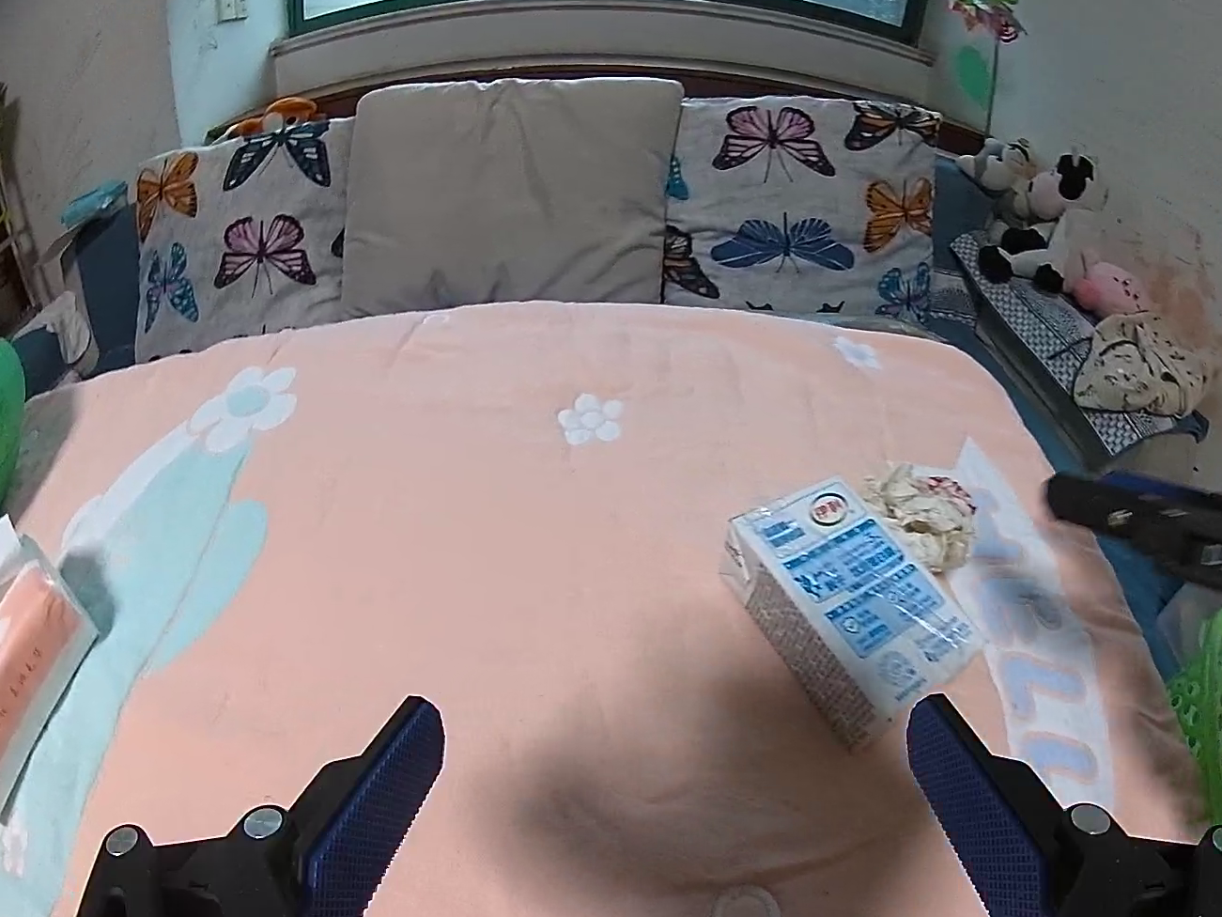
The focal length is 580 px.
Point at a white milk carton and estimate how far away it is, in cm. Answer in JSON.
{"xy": [862, 627], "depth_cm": 21.1}
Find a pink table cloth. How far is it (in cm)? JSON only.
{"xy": [476, 507], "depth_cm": 28.9}
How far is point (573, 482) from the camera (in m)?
0.306
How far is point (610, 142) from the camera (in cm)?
80.3
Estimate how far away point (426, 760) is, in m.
0.100
